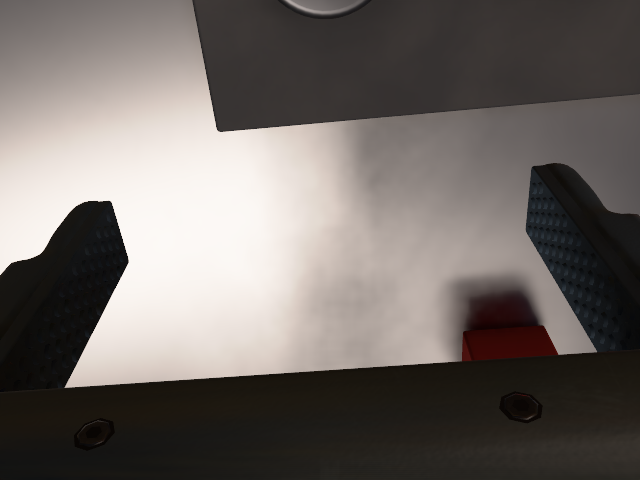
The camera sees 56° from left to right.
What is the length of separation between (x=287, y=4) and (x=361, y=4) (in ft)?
0.10

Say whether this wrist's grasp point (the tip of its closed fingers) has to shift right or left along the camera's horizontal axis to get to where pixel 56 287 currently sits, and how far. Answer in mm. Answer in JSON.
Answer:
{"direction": "left", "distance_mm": 56}

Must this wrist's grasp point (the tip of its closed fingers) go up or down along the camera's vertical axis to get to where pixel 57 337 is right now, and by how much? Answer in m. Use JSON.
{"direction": "down", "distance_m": 0.027}

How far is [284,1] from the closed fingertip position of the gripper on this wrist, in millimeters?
113

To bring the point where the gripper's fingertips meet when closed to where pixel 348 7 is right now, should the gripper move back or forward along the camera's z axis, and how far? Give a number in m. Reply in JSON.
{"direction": "forward", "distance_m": 0.072}

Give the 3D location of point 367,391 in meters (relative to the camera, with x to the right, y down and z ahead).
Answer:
(0.006, 0.019, 0.074)

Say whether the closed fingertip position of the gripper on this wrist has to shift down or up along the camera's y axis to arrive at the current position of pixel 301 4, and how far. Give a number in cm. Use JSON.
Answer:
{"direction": "up", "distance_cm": 8.6}

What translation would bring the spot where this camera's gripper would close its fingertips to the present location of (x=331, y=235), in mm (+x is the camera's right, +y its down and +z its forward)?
(6, 4, 174)

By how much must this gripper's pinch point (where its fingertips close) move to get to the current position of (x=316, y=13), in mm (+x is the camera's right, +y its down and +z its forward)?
(-2, -83, 74)

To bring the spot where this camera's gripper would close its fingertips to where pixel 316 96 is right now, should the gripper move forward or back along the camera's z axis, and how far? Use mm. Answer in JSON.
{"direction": "forward", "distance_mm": 119}

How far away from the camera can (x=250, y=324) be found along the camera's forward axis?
0.37 metres

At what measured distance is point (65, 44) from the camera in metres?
0.28

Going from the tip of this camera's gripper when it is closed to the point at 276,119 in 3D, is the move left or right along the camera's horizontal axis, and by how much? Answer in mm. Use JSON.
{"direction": "left", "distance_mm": 21}

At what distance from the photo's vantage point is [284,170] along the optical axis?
318 mm

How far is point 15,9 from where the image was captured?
0.28 metres

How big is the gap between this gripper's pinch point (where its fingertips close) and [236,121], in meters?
0.14

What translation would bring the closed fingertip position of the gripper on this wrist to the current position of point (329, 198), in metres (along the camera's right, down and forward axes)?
(0.005, -0.016, 0.162)

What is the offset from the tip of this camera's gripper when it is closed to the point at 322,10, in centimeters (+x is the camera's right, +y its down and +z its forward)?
(0.1, -8.4, 7.3)
